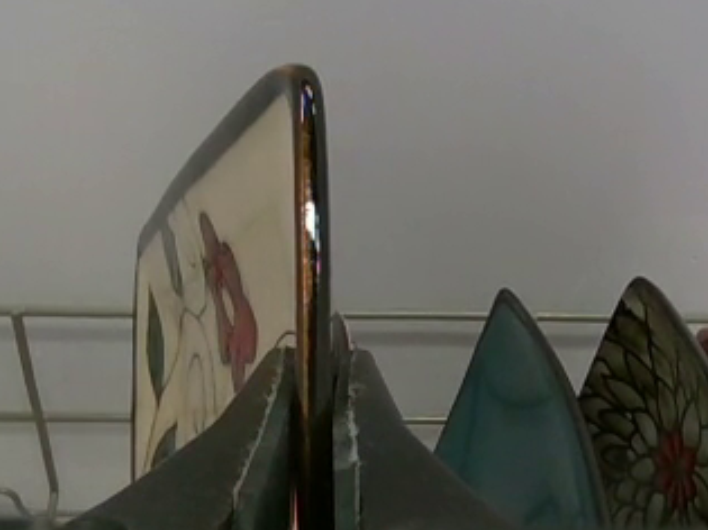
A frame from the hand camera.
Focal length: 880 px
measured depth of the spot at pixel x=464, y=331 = 0.394 meters
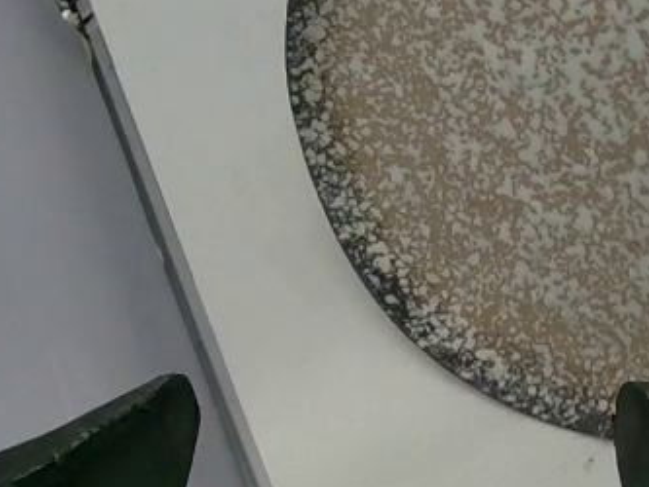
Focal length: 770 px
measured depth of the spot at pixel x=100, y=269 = 0.487 meters
